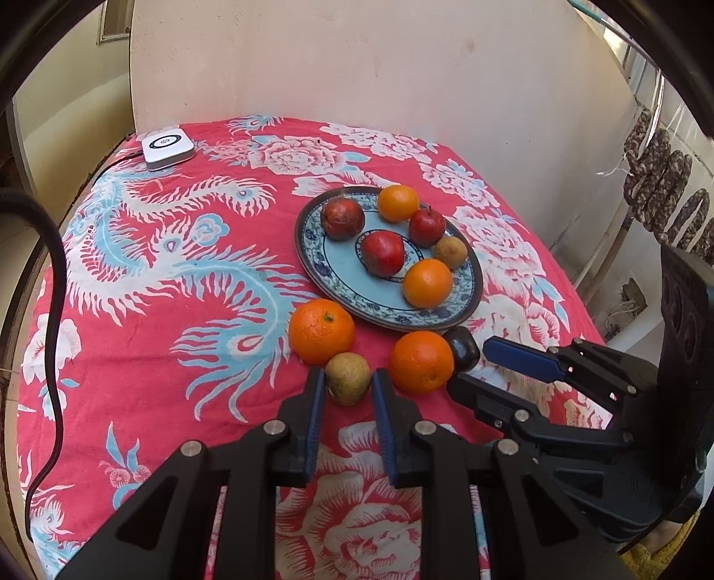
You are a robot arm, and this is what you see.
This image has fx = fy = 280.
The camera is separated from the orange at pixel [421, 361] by 130 millimeters.
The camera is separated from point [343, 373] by 119 millimeters.
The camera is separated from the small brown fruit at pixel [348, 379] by 118 millimeters.
